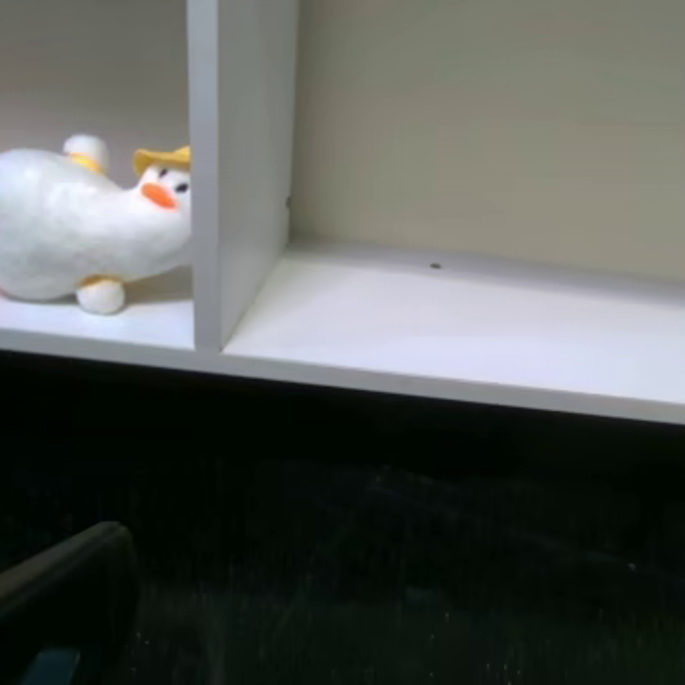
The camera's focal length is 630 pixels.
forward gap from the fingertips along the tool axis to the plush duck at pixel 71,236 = 210 mm.
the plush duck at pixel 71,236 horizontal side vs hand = Left.
